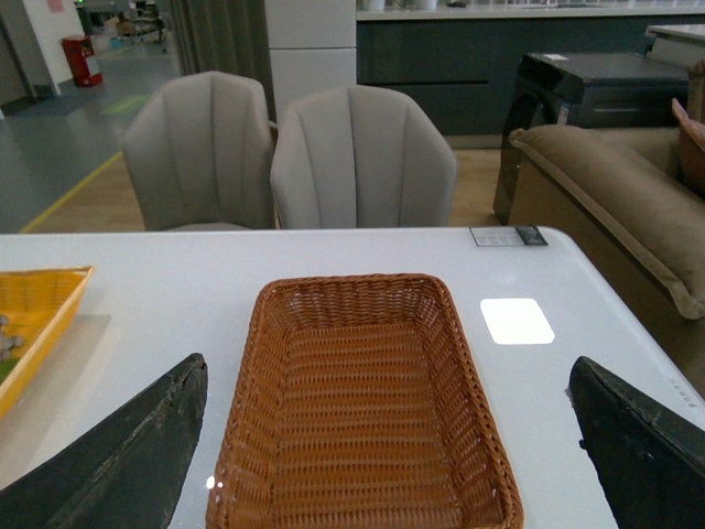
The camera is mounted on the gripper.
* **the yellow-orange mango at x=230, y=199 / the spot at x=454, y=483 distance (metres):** Not visible
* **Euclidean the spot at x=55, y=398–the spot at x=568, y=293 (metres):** 0.722
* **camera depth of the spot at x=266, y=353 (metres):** 0.493
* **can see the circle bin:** No
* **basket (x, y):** x=364, y=283
